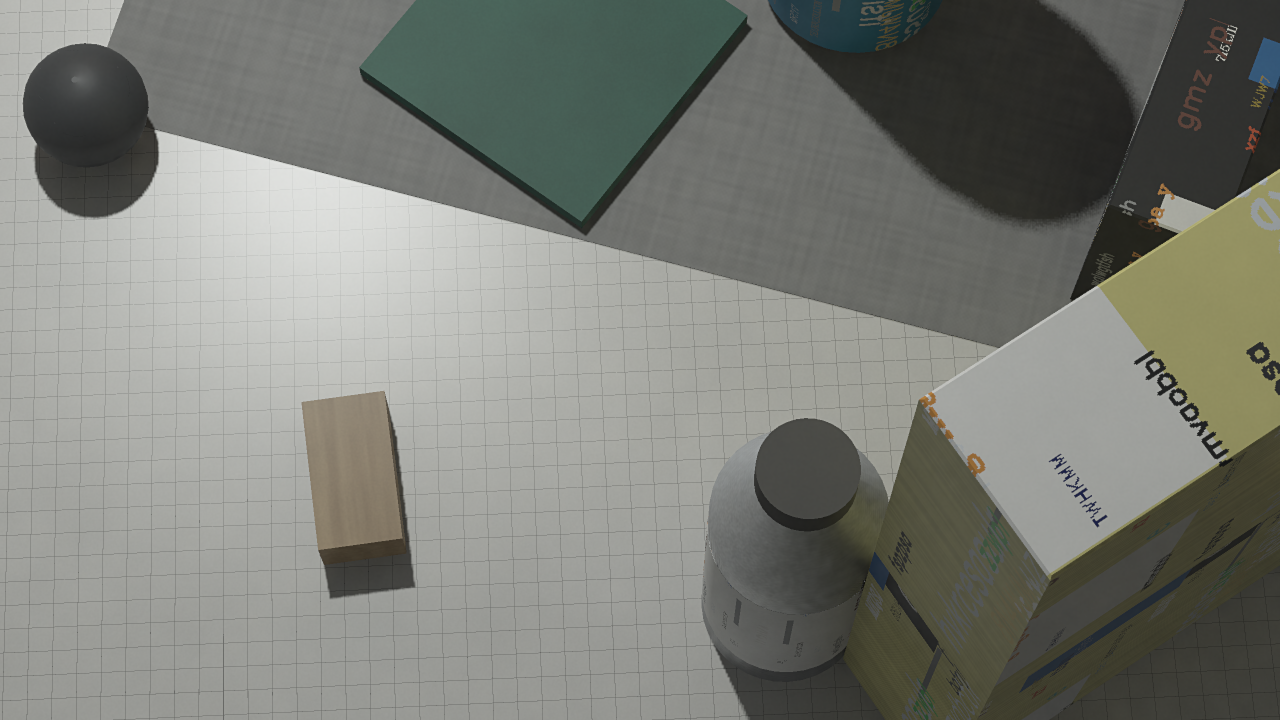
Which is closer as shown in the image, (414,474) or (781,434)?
(781,434)

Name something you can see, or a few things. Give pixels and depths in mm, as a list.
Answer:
- ball (85, 105): 994 mm
- bottle (790, 549): 853 mm

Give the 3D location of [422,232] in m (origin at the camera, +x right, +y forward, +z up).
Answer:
(-0.076, 1.023, 0.044)

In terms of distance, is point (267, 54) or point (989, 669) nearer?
point (989, 669)

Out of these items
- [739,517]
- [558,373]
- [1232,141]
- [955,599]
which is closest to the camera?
[955,599]

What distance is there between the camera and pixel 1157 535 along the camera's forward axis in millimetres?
741

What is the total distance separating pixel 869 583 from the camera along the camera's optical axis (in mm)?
874

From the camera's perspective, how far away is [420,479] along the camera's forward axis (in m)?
0.994

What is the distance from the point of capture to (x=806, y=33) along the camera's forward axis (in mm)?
1036

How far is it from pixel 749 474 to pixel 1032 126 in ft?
0.778

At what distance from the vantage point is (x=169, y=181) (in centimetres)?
102.9

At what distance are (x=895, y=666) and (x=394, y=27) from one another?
0.990 feet

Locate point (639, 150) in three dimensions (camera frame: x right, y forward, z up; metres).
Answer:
(0.000, 1.027, 0.073)

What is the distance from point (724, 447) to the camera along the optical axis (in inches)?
39.29

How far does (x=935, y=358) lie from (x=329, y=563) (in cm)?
21.8

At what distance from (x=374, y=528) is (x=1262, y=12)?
33.6 centimetres

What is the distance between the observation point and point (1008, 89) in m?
1.041

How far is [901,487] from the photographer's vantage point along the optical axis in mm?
775
